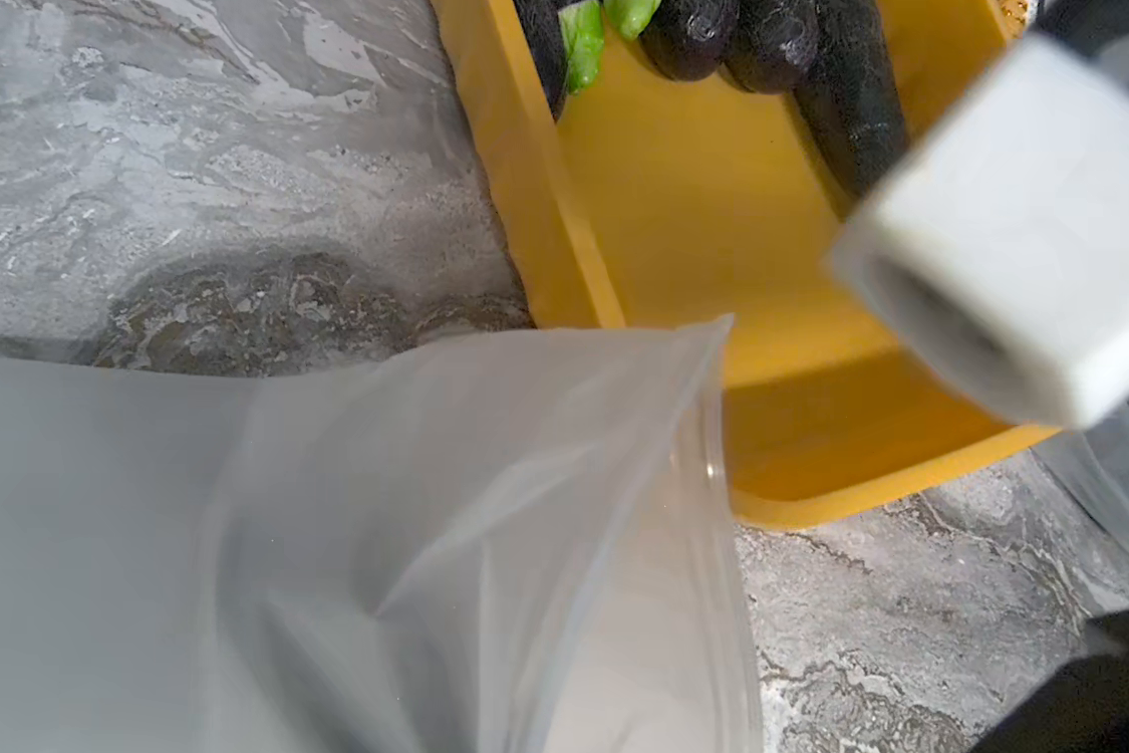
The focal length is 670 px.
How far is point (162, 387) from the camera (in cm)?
21.2
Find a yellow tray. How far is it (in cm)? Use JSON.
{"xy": [672, 206], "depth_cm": 30.1}
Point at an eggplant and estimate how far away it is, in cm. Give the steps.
Location: (846, 92)
Edges: (805, 76), (888, 57)
Size in pixels = sqrt((888 - 805)^2 + (76 - 57)^2) = 85 px
Actual size ≈ 3.8 cm
Depth = focal length * actual size / size in pixels = 670 * 3.8 / 85 = 30.0 cm
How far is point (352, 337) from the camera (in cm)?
23.8
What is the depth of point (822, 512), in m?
0.197
